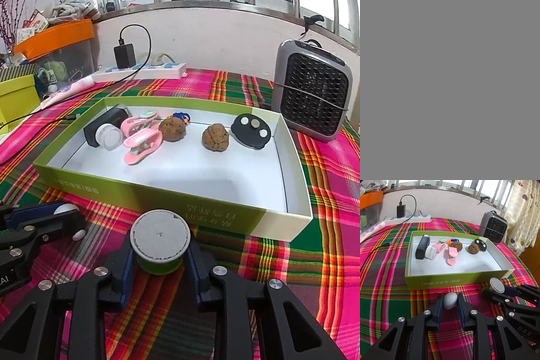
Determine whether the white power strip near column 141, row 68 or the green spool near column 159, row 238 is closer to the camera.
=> The green spool.
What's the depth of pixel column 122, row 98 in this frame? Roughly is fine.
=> 230 mm.
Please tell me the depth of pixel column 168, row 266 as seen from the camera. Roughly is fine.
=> 103 mm.
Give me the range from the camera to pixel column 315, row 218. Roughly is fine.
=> 137 mm.
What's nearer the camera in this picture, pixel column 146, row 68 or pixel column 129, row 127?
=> Pixel column 129, row 127.
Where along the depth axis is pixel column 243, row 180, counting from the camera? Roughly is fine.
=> 168 mm.
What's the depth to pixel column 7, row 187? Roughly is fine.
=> 170 mm.
